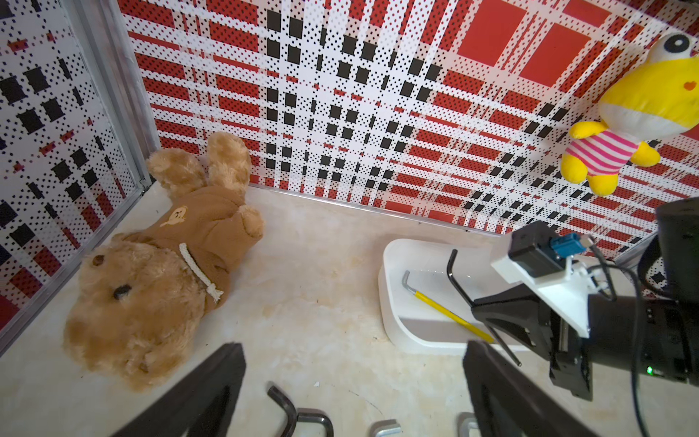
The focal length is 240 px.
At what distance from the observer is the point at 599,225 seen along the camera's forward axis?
2.116 feet

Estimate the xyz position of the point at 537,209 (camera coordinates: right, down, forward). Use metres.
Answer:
(0.469, -0.016, 0.622)

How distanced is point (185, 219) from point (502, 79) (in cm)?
51.9

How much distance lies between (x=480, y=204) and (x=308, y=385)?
0.538 metres

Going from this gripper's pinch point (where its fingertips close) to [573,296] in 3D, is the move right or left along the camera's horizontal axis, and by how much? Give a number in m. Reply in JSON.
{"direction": "right", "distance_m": 0.187}

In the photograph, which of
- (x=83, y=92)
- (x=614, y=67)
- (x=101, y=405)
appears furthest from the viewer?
(x=614, y=67)

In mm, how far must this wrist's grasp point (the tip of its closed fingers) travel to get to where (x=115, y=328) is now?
252

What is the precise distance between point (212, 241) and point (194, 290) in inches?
2.07

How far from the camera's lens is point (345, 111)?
0.448 m

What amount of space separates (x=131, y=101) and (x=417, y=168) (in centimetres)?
52.8

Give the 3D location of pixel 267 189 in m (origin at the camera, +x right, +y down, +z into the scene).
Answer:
(-0.180, -0.052, 0.518)

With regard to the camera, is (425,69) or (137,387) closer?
(137,387)

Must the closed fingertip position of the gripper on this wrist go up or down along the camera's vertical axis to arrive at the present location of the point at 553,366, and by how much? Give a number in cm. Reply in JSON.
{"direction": "down", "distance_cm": 7.7}

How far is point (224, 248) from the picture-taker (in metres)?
0.289

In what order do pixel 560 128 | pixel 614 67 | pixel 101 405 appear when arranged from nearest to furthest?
pixel 101 405
pixel 614 67
pixel 560 128

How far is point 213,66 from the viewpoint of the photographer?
15.37 inches

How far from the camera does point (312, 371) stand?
1.036ft

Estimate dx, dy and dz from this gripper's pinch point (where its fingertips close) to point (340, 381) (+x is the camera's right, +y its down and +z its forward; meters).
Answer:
(-0.016, 0.150, 0.221)

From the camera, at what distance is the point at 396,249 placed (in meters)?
0.431

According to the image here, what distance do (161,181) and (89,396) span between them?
0.837 feet

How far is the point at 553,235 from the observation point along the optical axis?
0.669 feet

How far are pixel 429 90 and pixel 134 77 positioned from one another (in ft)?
1.585

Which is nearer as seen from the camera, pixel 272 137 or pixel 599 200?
pixel 272 137

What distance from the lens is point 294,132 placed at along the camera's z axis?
47.3 centimetres

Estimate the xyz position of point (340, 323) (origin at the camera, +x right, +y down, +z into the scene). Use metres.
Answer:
(-0.018, 0.152, 0.367)

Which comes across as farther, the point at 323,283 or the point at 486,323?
the point at 323,283

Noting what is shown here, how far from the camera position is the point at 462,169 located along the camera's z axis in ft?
1.781
